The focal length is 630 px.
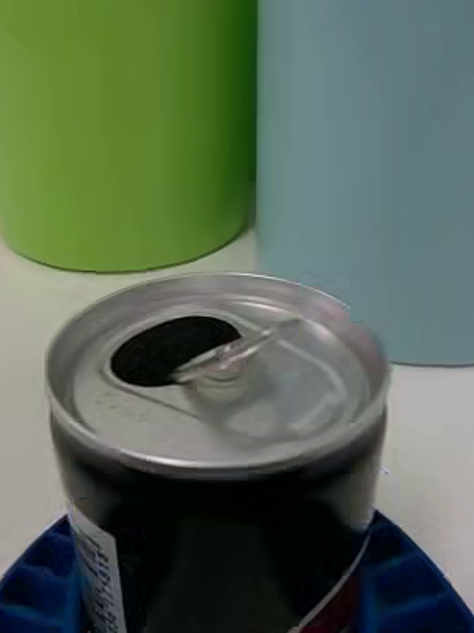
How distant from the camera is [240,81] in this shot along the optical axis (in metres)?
0.292

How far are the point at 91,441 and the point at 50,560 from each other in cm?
4.7

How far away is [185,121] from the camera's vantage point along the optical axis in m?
0.283

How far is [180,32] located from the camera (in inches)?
10.26

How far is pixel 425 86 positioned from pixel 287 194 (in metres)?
0.070

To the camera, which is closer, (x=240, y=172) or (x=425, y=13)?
(x=425, y=13)

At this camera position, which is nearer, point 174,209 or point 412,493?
point 412,493

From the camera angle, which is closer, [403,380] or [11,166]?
[403,380]

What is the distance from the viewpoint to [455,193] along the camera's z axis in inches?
8.53

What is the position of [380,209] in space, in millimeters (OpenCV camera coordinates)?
(51, -38, 226)

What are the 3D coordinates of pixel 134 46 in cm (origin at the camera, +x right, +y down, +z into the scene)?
(-4.2, -11.1, 25.7)

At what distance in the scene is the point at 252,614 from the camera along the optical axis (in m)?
0.091

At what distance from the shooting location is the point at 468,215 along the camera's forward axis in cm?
22.1

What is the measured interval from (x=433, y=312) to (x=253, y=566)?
0.582 feet

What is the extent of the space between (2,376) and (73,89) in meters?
0.125

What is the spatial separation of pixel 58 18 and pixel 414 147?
5.90 inches

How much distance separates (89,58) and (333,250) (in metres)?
0.128

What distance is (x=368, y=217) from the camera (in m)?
0.230

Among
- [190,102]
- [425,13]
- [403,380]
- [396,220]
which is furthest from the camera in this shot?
[190,102]

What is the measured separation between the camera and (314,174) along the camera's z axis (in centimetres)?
23.6

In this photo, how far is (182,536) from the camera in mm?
83

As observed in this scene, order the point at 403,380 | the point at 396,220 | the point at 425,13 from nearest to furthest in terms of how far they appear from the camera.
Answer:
the point at 425,13
the point at 396,220
the point at 403,380

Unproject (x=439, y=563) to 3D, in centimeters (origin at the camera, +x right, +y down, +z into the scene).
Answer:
(5.9, 7.2, 18.2)
